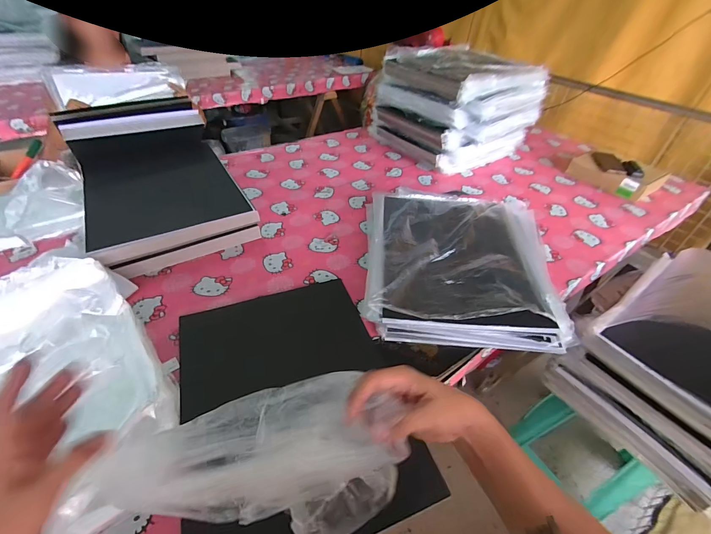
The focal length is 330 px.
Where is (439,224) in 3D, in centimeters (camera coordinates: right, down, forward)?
(25.4, -13.0, 100.6)

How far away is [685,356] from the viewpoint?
2.686 feet

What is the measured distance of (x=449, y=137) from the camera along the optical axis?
127.3cm

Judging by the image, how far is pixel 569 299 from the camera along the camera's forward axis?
93.7 centimetres

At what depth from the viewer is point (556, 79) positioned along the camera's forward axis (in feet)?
5.937

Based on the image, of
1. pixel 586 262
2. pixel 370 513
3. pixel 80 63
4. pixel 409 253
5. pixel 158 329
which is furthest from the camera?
pixel 80 63

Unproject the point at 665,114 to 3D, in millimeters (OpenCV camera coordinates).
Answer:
(1413, -696, 1515)

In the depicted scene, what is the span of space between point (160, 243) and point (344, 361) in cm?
54.2

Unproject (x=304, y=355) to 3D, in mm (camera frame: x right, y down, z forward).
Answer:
(-115, 202, 760)

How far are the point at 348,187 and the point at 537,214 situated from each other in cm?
67.2

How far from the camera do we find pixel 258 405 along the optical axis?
378 millimetres

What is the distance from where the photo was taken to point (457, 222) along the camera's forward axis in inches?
39.54

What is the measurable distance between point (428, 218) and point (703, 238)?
1503 millimetres

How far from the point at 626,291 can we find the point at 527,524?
3.249ft

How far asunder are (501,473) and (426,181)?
45.34 inches

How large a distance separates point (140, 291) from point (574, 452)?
1826 millimetres

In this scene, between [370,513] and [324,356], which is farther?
[324,356]

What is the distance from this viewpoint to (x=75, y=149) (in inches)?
41.01

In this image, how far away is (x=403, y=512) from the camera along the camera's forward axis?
0.519 m

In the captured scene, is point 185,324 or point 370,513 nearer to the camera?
point 370,513

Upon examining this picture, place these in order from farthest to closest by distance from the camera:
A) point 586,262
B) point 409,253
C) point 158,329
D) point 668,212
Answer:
1. point 668,212
2. point 586,262
3. point 409,253
4. point 158,329

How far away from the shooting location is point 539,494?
13.10 inches

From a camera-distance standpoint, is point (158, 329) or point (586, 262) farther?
point (586, 262)
